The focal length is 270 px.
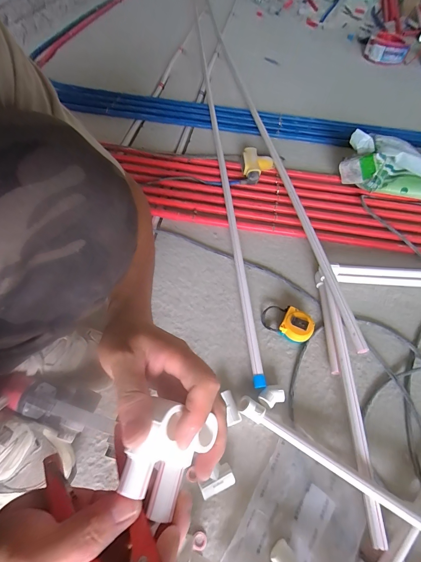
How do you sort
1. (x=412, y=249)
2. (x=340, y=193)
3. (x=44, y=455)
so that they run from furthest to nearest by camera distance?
(x=340, y=193), (x=412, y=249), (x=44, y=455)

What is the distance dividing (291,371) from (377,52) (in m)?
1.616

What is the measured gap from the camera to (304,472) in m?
0.444

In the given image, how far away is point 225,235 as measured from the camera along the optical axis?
0.722 m

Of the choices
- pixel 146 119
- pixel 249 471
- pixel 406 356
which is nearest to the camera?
pixel 249 471

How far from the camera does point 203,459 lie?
0.221m

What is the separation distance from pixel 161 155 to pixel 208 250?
0.392m

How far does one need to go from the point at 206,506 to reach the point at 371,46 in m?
1.872

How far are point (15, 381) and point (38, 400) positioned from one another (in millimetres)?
56

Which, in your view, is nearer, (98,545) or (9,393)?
(98,545)

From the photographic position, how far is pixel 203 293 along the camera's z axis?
627mm

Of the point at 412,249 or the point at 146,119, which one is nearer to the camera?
the point at 412,249

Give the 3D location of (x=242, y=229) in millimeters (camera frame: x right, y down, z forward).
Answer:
(86, -137, 732)

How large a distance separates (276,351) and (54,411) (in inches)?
15.73

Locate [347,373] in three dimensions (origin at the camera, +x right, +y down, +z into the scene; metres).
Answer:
(0.248, 0.168, 0.496)

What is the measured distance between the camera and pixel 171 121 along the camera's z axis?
39.11 inches

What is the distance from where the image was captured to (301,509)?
42.4 cm

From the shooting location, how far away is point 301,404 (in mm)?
511

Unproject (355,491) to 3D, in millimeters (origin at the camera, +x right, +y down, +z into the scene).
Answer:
(227, 327, 426)

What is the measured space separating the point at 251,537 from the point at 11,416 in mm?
407

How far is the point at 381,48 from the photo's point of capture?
1.285 metres

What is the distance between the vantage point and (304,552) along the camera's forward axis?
399 millimetres

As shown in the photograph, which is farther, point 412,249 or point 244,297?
point 412,249
